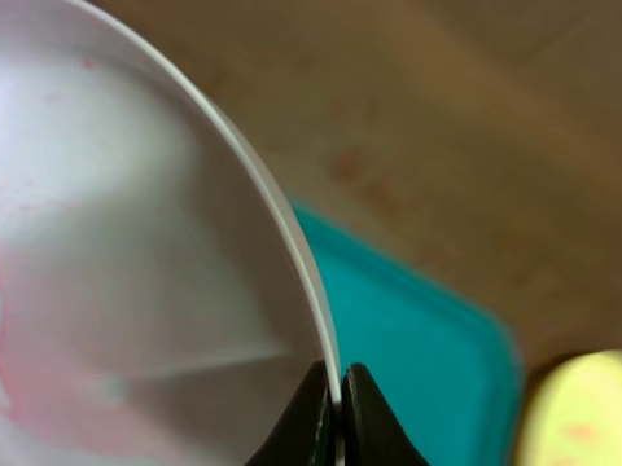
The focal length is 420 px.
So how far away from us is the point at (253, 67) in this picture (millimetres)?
Approximately 278 millimetres
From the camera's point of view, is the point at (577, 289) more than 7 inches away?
Yes
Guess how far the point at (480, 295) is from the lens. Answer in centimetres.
Approximately 30.7 centimetres
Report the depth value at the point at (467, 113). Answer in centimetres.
Approximately 33.3 centimetres
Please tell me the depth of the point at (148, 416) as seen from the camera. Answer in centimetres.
Approximately 13.3 centimetres
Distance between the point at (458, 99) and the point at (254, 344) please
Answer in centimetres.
Approximately 28.7 centimetres
